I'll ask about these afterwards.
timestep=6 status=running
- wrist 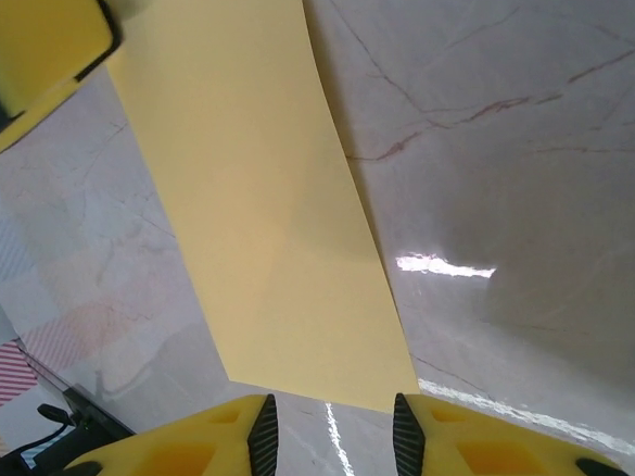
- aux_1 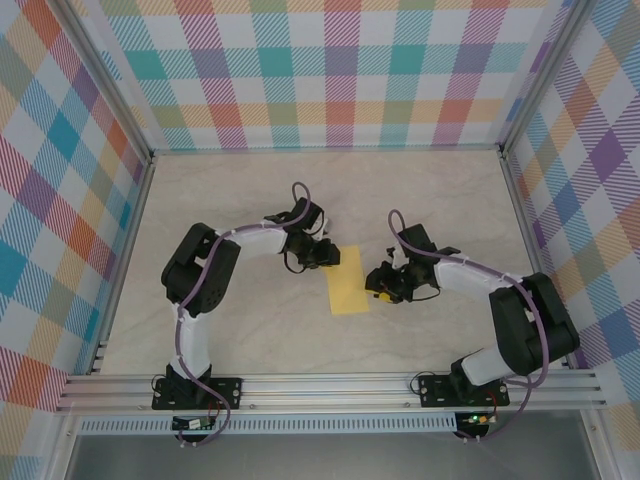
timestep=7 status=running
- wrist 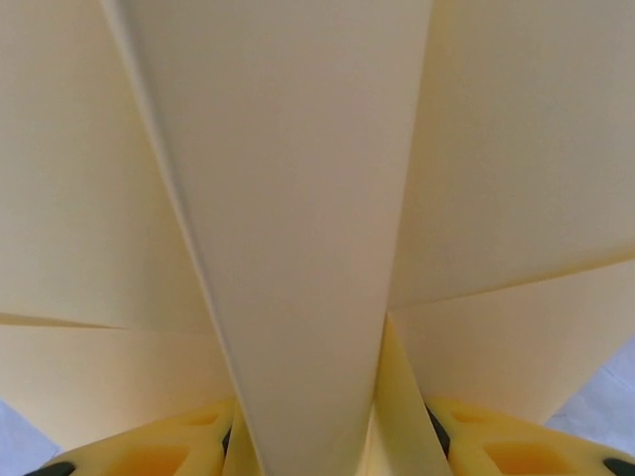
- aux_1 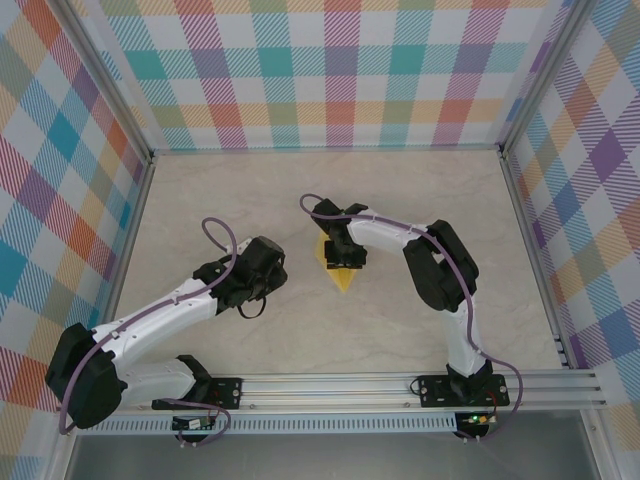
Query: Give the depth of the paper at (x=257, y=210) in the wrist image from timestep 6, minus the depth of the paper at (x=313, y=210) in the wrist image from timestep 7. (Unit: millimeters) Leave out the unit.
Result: 74
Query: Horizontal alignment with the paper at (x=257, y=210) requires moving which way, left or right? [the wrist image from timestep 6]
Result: left
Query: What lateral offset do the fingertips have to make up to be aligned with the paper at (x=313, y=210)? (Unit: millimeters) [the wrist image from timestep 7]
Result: 4 to the left
